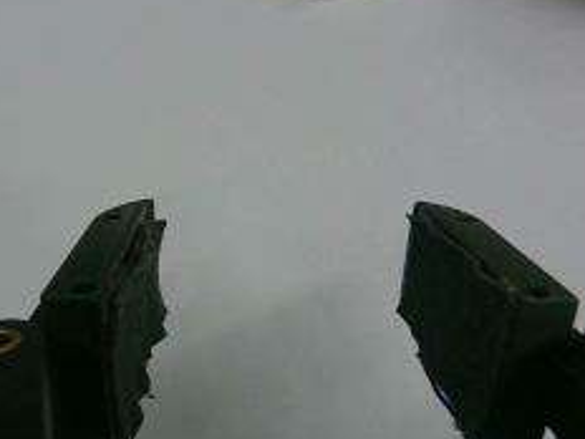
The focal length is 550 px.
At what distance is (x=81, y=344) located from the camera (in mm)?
70

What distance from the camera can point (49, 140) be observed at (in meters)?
0.191

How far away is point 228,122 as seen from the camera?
21.1 centimetres

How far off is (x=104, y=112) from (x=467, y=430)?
0.172 meters

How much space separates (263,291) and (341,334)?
0.086ft

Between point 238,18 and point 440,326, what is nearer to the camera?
point 440,326

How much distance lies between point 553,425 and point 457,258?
0.026 m

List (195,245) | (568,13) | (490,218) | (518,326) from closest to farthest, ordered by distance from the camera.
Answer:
(518,326), (195,245), (490,218), (568,13)

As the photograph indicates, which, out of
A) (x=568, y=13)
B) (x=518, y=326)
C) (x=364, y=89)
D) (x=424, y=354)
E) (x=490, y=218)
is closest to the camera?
(x=518, y=326)

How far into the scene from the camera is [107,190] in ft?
0.594

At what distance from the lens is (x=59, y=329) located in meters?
0.069

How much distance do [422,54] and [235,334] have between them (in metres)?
0.169

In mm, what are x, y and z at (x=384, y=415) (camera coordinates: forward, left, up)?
(148, -24, -52)

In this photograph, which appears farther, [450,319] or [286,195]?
[286,195]

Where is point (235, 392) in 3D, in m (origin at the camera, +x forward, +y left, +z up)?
(0.145, 0.015, -0.046)

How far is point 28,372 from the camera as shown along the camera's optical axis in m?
0.060

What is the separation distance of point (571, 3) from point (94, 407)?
329mm

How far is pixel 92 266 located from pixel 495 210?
16.1 centimetres

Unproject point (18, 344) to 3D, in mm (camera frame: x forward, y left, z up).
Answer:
(64, 34, -16)

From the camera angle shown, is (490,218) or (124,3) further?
(124,3)

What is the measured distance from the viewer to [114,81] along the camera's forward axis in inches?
8.54

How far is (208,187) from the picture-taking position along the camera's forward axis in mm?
189

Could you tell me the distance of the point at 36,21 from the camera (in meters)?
0.236
